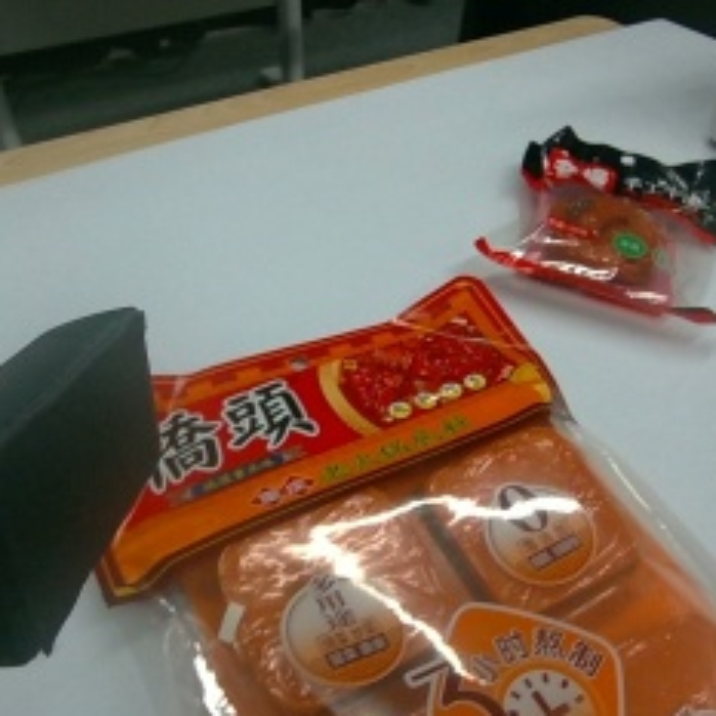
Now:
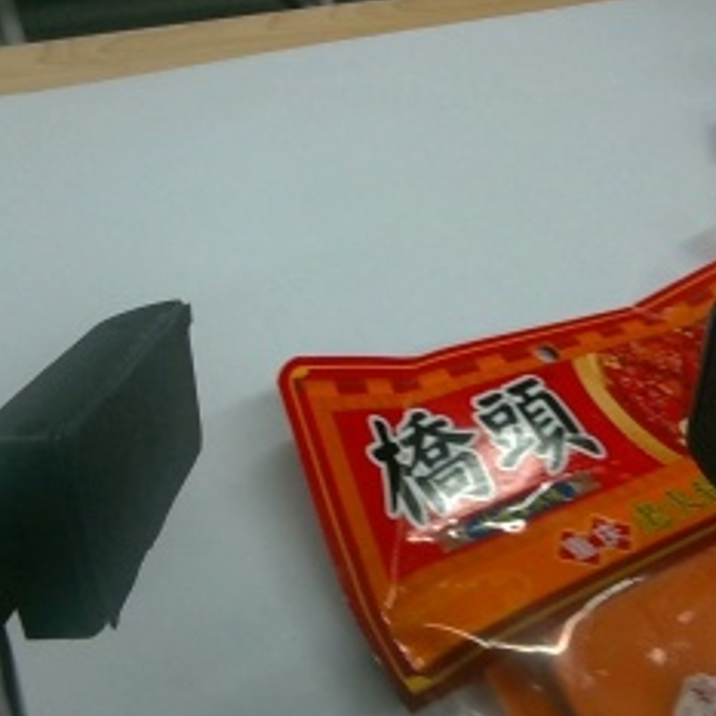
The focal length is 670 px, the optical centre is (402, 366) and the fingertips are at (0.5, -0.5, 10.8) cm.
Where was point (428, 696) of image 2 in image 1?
[127, 598]
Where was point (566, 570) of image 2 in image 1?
[251, 510]
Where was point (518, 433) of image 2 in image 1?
[253, 421]
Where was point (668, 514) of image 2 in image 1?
[348, 470]
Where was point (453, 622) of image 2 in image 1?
[156, 549]
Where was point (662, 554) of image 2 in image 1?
[327, 495]
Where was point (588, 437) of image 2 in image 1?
[309, 421]
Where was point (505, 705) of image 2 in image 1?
[181, 599]
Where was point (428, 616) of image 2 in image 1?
[141, 546]
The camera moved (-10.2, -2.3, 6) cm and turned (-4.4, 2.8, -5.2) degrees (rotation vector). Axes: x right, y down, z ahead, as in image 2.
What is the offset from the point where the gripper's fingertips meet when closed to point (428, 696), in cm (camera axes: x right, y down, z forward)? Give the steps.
Same point in image 1: (127, 598)
Lens distortion: small
Without the rotation = (127, 598) rotated by (4.4, -2.8, 5.2) degrees = (77, 519)
Shift in x = 77 − 428 = -351 px
Pixels from centre = 77 − 402 = -325 px
Depth = (focal length × move right − pixels from centre × move ahead) / shift = (670 × (-10.2) − (-325) × 6) / (-351) = (-6834 − (-1950)) / (-351) = -4884 / (-351) = 13.9 cm
Right of the camera = (x − centre x) × depth / focal length = (428 − 402) × 13.9 / 670 = 0.5 cm
Down from the camera = (y − centre y) × depth / focal length = (696 − 366) × 13.9 / 670 = 6.8 cm
Offset = (right, down, depth) − fingertips = (0.5, 6.8, 13.9) − (0.5, -0.5, 10.8) = (0.0, 7.3, 3.1) cm
Would closing now pinch that exact spot? no
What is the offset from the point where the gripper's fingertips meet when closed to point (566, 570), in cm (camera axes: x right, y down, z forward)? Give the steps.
Same point in image 1: (251, 510)
Lens distortion: small
Without the rotation = (251, 510) rotated by (4.4, -2.8, 5.2) degrees = (208, 443)
Shift in x = 208 − 566 = -358 px
Pixels from centre = 208 − 402 = -194 px
Depth = (focal length × move right − pixels from centre × move ahead) / shift = (670 × (-10.2) − (-194) × 6) / (-358) = (-6834 − (-1164)) / (-358) = -5670 / (-358) = 15.8 cm
Right of the camera = (x − centre x) × depth / focal length = (566 − 402) × 15.8 / 670 = 3.9 cm
Down from the camera = (y − centre y) × depth / focal length = (570 − 366) × 15.8 / 670 = 4.8 cm
Offset = (right, down, depth) − fingertips = (3.9, 4.8, 15.8) − (0.5, -0.5, 10.8) = (3.4, 5.3, 5.0) cm
Would closing now pinch that exact spot? no
